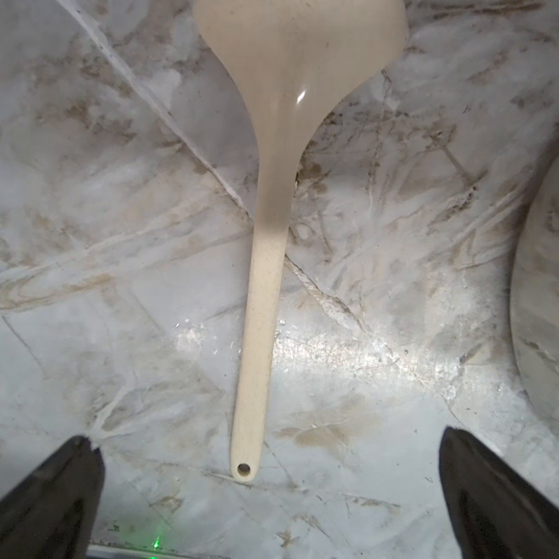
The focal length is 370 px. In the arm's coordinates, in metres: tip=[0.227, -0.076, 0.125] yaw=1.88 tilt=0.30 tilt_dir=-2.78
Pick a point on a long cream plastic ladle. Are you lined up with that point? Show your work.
Long cream plastic ladle: pixel (300, 7)
Where the gripper would land: (274, 313)
Error right in the picture ≈ 0.011 m
Error up in the picture ≈ 0.119 m
Picture right, in the arm's axes = (cos(yaw), sin(yaw)) = (cos(1.88), sin(1.88)) = (-0.304, 0.953)
Picture up, in the arm's axes = (-sin(yaw), cos(yaw)) = (-0.953, -0.304)
Move = error right * picture right + error up * picture up = 0.011 * (-0.304, 0.953) + 0.119 * (-0.953, -0.304) = (-0.117, -0.026) m
Goal = tip + move = (0.227, -0.076) + (-0.117, -0.026) = (0.110, -0.102) m
Length of the move = sqrt((-0.117)^2 + (-0.026)^2) = 0.120 m
Lined up (within 0.02 m)? 0.120 >= 0.02, so no
